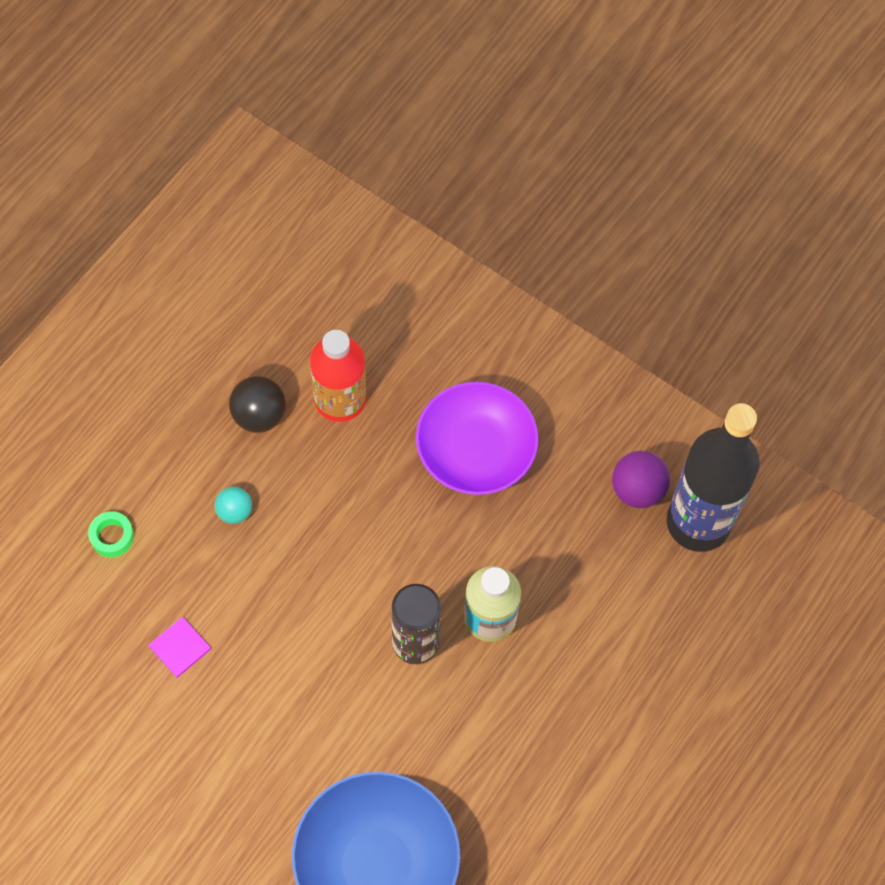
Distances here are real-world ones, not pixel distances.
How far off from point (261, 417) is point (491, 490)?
27.9 centimetres

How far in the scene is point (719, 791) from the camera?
206.2 cm

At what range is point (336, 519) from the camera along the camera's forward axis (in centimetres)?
217.8

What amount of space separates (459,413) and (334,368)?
18.5cm

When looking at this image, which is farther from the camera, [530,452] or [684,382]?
[684,382]

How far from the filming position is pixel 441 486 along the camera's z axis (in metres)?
2.20

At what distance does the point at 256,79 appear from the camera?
325.1cm

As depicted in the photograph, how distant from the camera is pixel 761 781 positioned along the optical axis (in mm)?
2067

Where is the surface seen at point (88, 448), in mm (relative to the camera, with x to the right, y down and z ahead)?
(-416, 7, 2207)

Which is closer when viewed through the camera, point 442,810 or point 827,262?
point 442,810

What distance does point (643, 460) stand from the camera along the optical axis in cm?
214.3

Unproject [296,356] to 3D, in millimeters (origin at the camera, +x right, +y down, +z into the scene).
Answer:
(-176, -104, 2259)

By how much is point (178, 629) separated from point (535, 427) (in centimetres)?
47.3

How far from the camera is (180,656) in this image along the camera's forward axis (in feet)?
6.90

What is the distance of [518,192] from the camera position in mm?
3173

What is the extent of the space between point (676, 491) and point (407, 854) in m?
0.50

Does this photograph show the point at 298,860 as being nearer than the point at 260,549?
Yes
